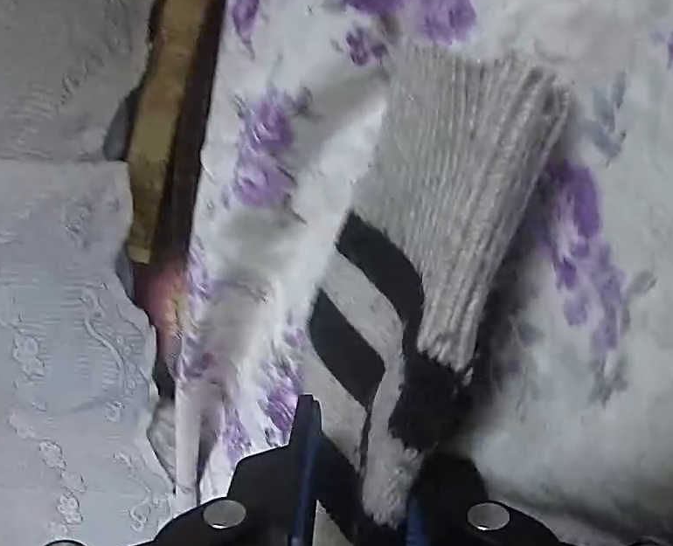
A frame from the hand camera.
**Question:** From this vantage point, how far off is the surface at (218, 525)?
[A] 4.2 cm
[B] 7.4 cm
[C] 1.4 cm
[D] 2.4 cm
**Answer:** B

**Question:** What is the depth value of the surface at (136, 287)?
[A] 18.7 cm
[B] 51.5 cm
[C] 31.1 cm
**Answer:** B

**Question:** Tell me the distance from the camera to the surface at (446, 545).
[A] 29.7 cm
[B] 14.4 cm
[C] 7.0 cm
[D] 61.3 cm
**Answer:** C

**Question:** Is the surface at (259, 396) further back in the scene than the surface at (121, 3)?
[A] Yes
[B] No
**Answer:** B

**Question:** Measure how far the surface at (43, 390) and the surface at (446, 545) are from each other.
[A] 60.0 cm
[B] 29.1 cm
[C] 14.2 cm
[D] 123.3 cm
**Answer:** A

